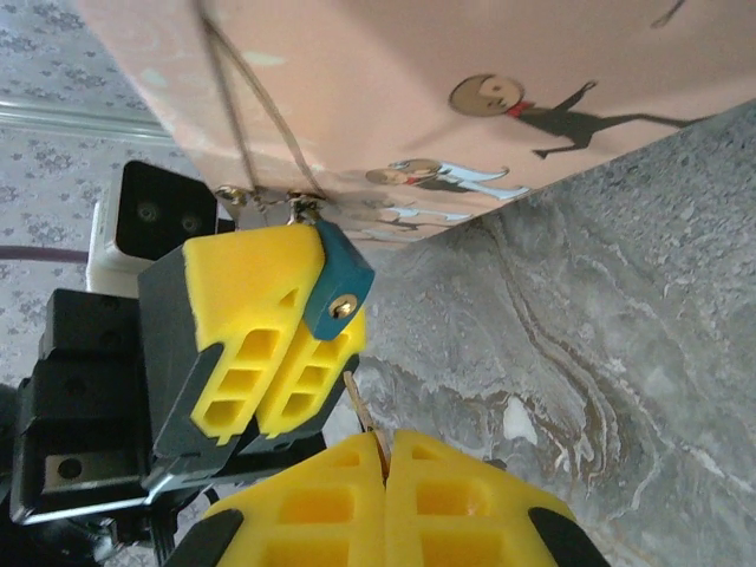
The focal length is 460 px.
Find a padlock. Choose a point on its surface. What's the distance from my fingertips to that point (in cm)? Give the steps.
Where the fingertips would meet: at (384, 458), depth: about 9.3 cm
Padlock: at (340, 278), depth: about 11.7 cm
Ahead = object depth - fingertip depth = 11.7 - 9.3 = 2.4 cm
Right of the fingertips: about -1.1 cm
Down from the fingertips: about -3.7 cm
Straight-line distance = sqrt(ahead^2 + right^2 + down^2) = sqrt(2.4^2 + (-1.1)^2 + (-3.7)^2) = 4.5 cm
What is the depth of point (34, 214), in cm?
67.4
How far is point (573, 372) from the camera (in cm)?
15.7
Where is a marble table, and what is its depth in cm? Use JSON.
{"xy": [591, 297], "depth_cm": 15.0}
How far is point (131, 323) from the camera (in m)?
0.159
